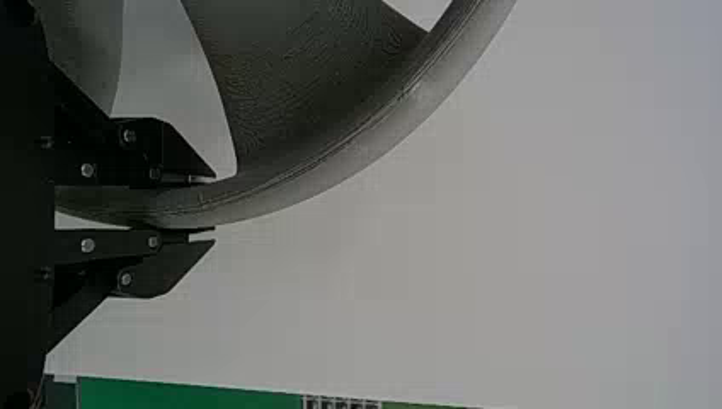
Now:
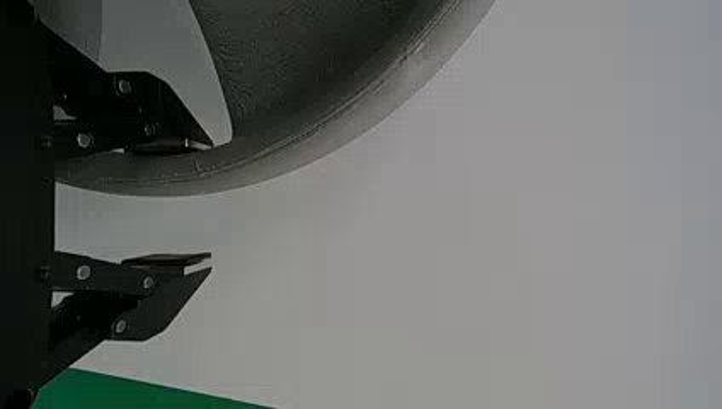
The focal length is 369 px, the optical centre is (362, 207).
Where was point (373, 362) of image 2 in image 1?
[405, 373]
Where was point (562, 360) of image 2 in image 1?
[560, 354]
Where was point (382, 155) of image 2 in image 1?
[398, 201]
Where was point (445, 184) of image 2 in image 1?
[450, 220]
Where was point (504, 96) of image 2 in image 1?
[488, 149]
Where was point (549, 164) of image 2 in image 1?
[527, 197]
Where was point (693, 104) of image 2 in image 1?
[625, 145]
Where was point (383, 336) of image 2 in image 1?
[412, 350]
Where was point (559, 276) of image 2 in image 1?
[548, 285]
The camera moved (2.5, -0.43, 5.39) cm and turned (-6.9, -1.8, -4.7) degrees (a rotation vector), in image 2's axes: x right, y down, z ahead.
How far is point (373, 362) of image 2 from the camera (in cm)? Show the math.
In image 1: (405, 373)
Lens distortion: small
Without the rotation = (405, 373) rotated by (6.9, 1.8, 4.7) degrees = (403, 326)
Shift in y = 326 - 362 = -36 px
Pixels from centre = 326 - 207 = 119 px
Depth = (focal length * move down - pixels from centre * move ahead) / shift = (369 * (-0.43) - 119 * 5.39) / (-36) = (-158.67 - 641.41) / (-36) = -800.08 / (-36) = 22.2 cm
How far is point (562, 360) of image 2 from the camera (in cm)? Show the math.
In image 1: (560, 354)
Lens distortion: small
Without the rotation = (560, 354) rotated by (6.9, 1.8, 4.7) degrees = (556, 322)
Shift in y = 322 - 360 = -38 px
Pixels from centre = 322 - 207 = 115 px
Depth = (focal length * move down - pixels from centre * move ahead) / shift = (369 * (-0.43) - 115 * 5.39) / (-38) = (-158.67 - 619.85) / (-38) = -778.52 / (-38) = 20.5 cm
